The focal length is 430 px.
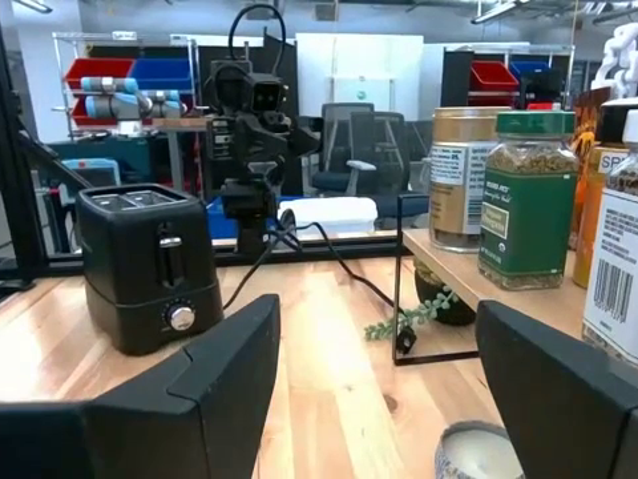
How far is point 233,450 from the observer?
7.3 cm

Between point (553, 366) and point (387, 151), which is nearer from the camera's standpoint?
point (553, 366)

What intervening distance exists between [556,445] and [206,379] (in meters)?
0.060

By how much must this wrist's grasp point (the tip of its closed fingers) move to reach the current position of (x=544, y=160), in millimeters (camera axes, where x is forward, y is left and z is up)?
(130, -113, 64)

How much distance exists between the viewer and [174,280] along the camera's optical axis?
0.489m

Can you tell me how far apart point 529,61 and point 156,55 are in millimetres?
3948

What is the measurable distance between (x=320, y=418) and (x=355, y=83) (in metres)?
4.722

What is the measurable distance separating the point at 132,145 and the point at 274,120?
2064mm

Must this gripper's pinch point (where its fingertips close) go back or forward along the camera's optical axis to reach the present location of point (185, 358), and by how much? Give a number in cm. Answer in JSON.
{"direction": "back", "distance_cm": 3.7}

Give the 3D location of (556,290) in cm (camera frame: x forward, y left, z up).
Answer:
(26.1, -14.9, -3.2)

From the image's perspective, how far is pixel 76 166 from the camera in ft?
7.658

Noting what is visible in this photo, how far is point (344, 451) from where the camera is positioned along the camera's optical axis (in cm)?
33.3

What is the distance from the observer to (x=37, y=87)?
451.4 cm

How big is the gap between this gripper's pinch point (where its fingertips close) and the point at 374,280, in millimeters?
583

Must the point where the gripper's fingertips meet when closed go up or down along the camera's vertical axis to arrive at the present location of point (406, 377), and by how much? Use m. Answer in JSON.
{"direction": "down", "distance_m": 0.118}

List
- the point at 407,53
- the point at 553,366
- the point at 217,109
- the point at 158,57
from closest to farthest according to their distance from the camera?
the point at 553,366 < the point at 217,109 < the point at 158,57 < the point at 407,53

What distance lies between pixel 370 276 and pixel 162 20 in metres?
5.041

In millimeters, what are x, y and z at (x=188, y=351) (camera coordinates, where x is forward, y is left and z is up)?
(75, 22, -19)

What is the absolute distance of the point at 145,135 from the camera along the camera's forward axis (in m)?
2.466

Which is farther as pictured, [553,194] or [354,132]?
[354,132]

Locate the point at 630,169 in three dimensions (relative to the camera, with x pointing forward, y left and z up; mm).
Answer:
(163, -123, 28)

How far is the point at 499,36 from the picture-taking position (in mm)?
5111

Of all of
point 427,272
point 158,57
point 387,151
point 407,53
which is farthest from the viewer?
point 407,53

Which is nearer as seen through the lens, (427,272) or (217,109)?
(427,272)

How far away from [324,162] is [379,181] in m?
0.580

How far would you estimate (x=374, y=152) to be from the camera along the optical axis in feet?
10.321

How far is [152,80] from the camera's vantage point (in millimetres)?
3523
